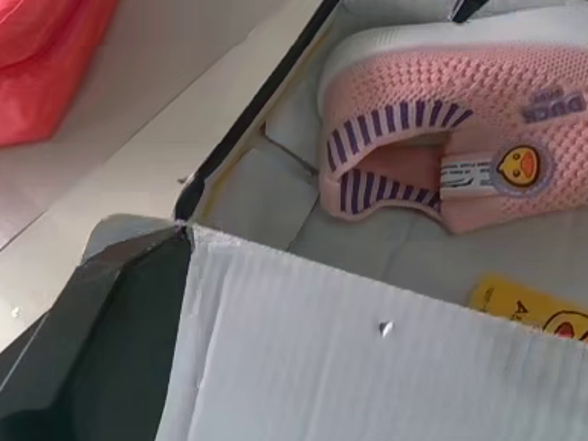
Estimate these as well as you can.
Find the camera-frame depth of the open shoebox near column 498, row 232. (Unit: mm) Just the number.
226

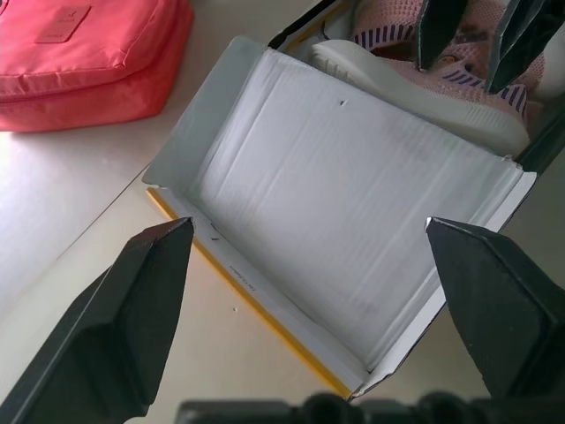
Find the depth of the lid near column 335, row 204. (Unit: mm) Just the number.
213

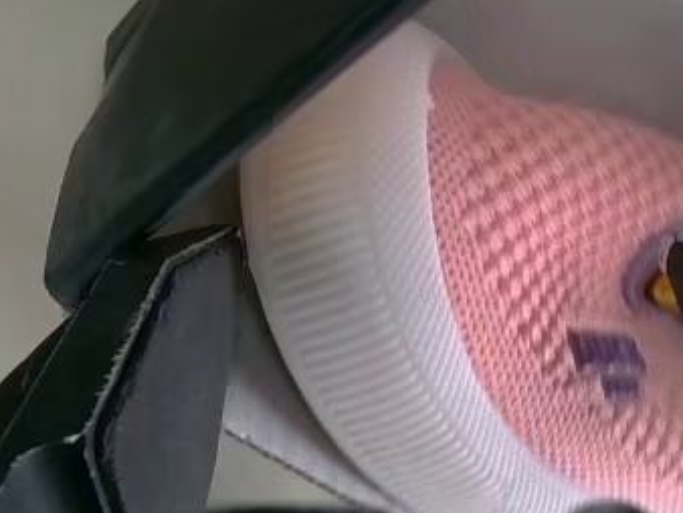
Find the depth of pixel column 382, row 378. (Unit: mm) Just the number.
97

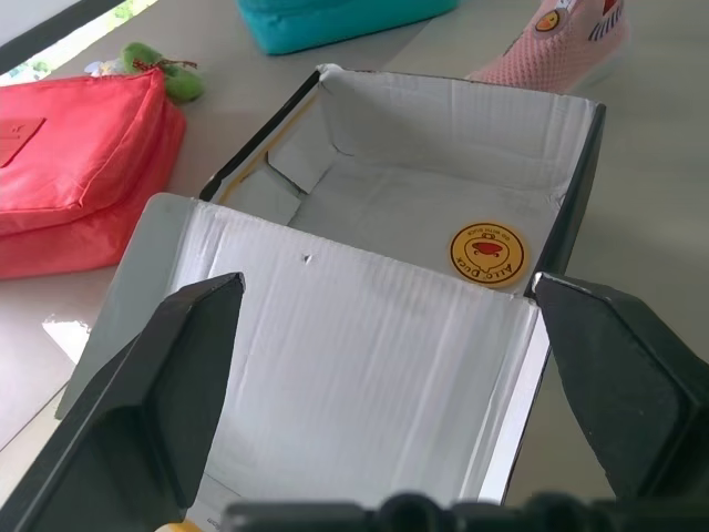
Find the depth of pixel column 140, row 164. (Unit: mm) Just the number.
298

